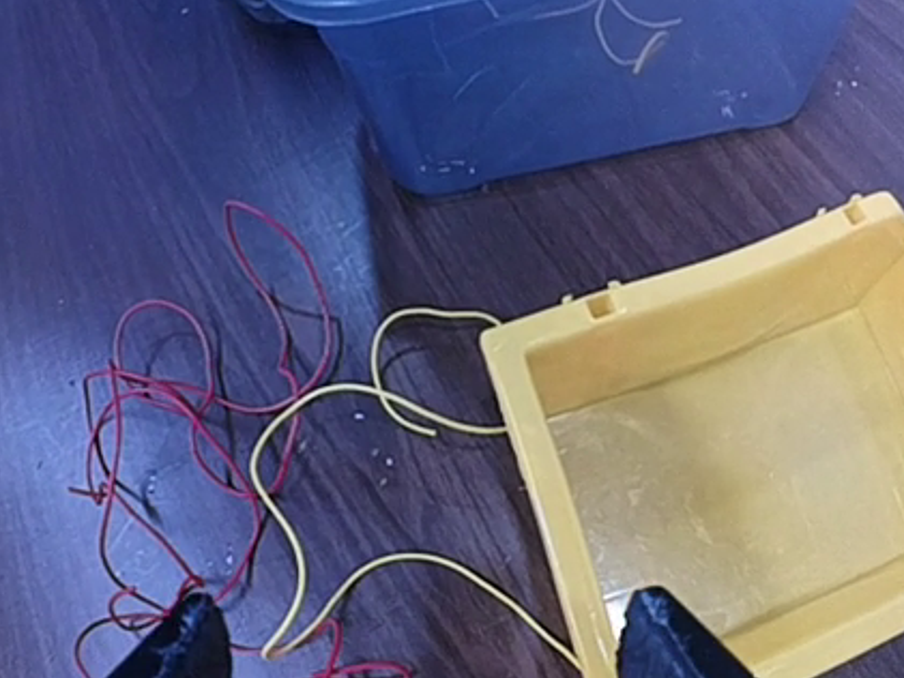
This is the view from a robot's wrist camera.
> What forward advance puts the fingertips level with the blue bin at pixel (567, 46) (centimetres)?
Estimated 18.2 centimetres.
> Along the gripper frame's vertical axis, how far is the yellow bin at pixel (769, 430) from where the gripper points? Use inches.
You'd move 2.9 inches down.
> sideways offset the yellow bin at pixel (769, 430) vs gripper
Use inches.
I'd say 5.1 inches right.
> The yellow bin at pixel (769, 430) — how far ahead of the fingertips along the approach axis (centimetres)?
13.2 centimetres in the pointing direction.
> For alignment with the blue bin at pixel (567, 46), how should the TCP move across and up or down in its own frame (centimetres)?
The gripper should go 5.0 centimetres right and 5.3 centimetres up.
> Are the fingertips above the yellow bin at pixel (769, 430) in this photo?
No.
